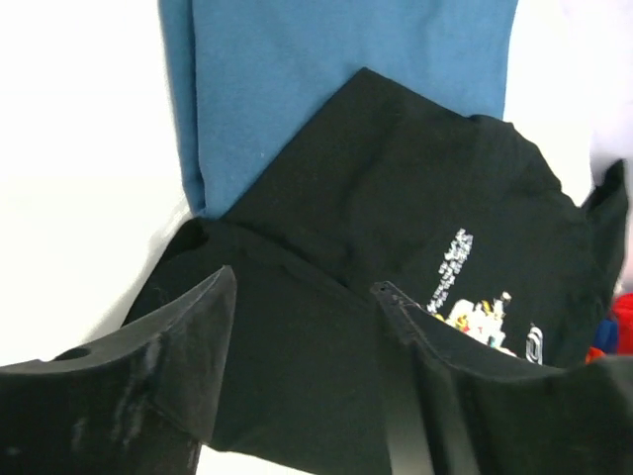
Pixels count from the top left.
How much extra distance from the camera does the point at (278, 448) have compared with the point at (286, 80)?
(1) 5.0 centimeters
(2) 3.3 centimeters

(1) 5.0 centimeters

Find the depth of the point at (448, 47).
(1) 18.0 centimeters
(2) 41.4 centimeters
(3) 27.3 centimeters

(3) 27.3 centimeters

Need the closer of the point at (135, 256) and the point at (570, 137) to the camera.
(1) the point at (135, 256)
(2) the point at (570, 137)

(1) the point at (135, 256)

